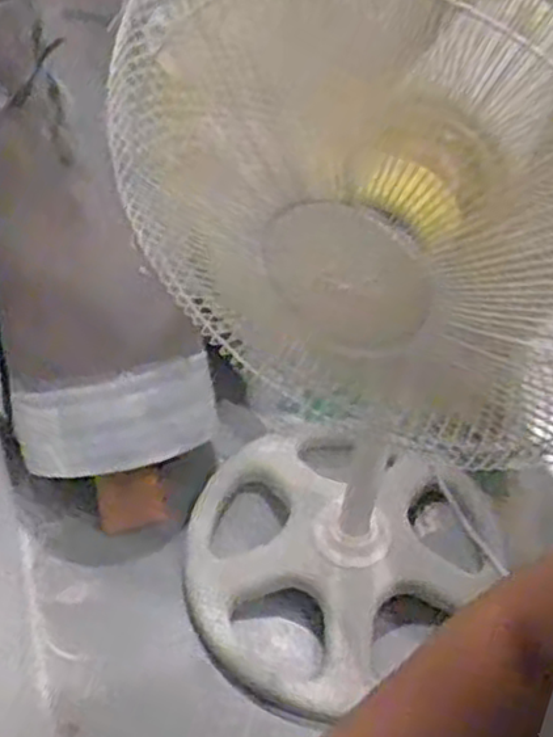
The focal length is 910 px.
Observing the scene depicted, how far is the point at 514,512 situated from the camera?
1.052m

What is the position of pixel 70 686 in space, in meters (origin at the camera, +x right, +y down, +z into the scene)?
(-0.254, 0.392, 1.086)

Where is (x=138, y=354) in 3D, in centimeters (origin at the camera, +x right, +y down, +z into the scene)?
(-17.3, -1.5, 112.3)

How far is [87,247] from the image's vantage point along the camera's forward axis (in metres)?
1.082

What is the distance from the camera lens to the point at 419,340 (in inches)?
22.99

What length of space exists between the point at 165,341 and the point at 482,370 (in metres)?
0.604

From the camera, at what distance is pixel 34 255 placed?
108.4cm

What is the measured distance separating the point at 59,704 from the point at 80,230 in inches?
22.17

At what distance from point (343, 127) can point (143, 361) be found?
1.896 ft

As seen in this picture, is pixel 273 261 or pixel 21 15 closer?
pixel 273 261

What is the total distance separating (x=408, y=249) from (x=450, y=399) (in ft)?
0.436

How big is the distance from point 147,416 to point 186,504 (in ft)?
0.561

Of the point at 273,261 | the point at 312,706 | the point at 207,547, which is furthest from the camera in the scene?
the point at 207,547

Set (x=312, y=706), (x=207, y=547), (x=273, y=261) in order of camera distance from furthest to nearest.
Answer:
(x=207, y=547) > (x=312, y=706) > (x=273, y=261)

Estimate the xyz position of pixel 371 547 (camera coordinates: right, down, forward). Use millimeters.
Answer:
(113, 218, 1098)

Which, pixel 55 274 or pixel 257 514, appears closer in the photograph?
pixel 55 274

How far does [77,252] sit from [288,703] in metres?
0.600

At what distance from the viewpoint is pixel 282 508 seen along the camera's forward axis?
125.0 cm

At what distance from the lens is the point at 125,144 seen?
64.1 centimetres

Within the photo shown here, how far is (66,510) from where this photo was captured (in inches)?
47.41

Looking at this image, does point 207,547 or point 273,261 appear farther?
point 207,547

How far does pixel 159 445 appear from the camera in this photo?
1143 millimetres

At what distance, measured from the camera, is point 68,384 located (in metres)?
1.116
